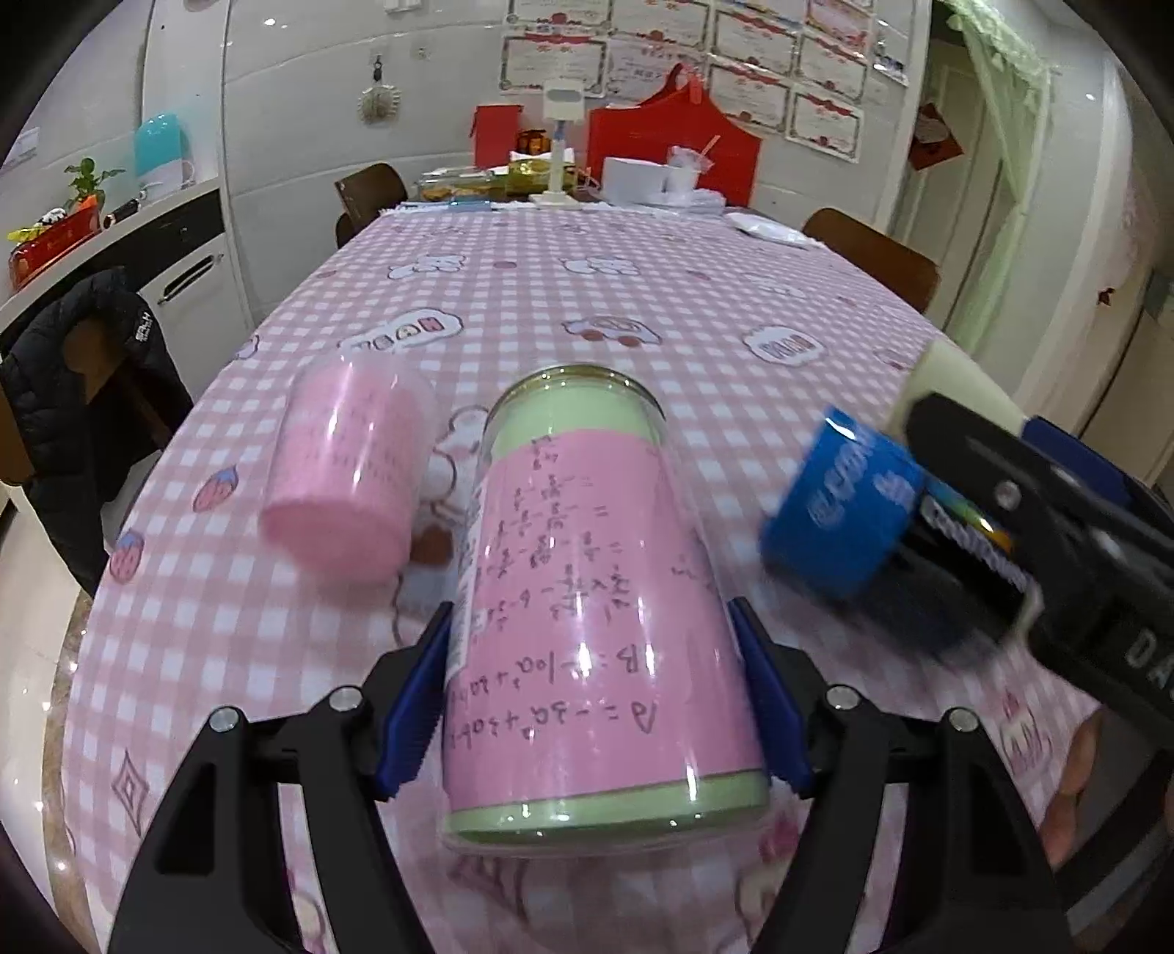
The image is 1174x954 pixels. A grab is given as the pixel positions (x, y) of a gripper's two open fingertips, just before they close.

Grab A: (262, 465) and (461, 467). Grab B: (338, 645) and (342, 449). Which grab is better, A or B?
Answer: A

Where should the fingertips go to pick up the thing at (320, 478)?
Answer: [[260, 478], [465, 445]]

